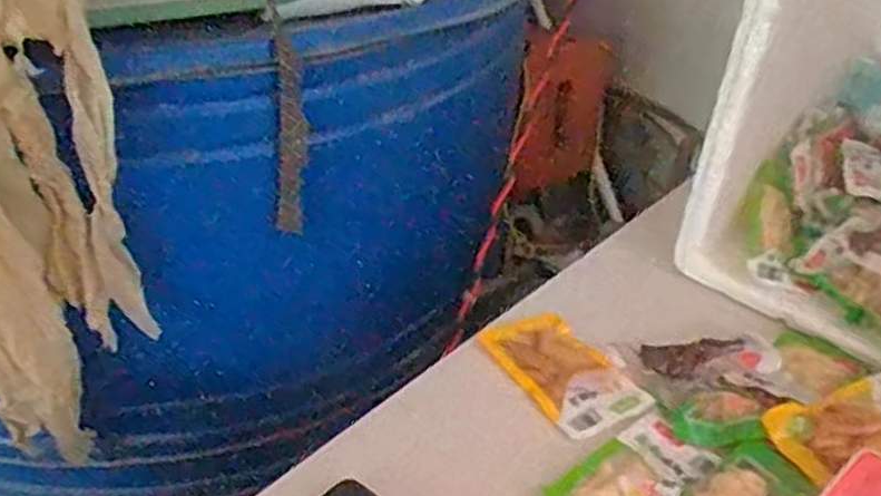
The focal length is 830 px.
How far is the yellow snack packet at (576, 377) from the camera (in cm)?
70.0
